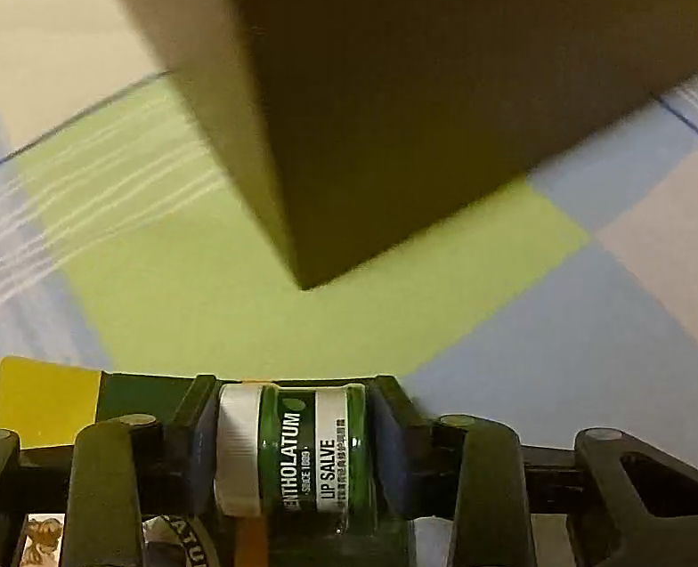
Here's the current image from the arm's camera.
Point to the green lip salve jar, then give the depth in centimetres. [307, 458], 12.2 centimetres
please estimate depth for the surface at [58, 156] Roughly 24.5 centimetres from the viewpoint.
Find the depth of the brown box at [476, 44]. Roughly 15.7 centimetres from the viewpoint.
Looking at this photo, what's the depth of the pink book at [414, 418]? This photo doesn't show any pink book.
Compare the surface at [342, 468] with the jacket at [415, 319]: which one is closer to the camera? I'd need a view that shows the jacket, and this one doesn't.
